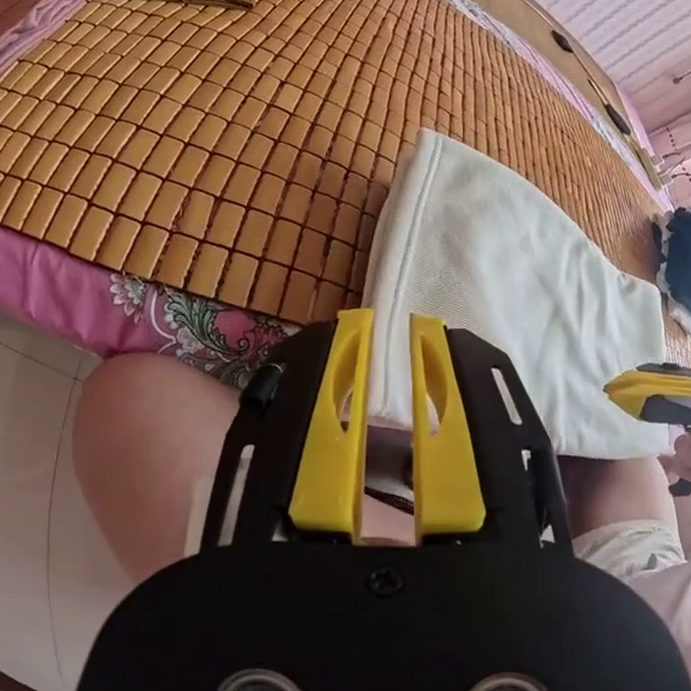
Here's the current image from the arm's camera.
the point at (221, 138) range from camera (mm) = 242
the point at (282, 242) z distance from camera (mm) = 249
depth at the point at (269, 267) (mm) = 242
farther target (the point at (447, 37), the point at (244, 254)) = point at (447, 37)
